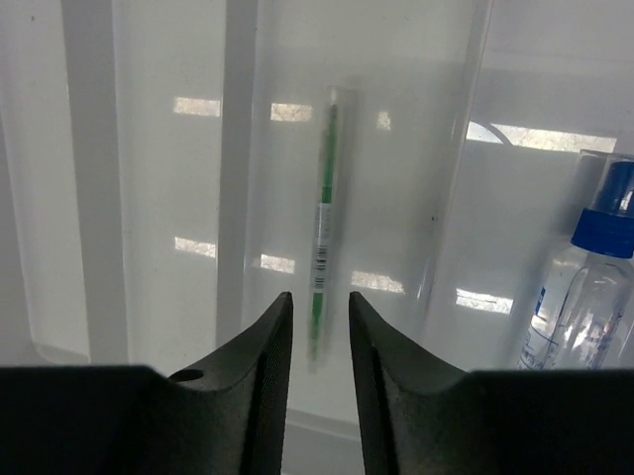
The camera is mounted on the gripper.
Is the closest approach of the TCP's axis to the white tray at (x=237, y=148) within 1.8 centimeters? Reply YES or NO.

NO.

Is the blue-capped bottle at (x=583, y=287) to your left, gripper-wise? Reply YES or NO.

NO.

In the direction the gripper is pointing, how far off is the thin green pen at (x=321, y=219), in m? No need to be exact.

Looks like 0.06 meters.

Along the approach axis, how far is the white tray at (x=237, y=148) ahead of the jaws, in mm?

83 millimeters from the fingertips.

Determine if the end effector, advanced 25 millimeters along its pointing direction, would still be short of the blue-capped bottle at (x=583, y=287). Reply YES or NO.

NO.

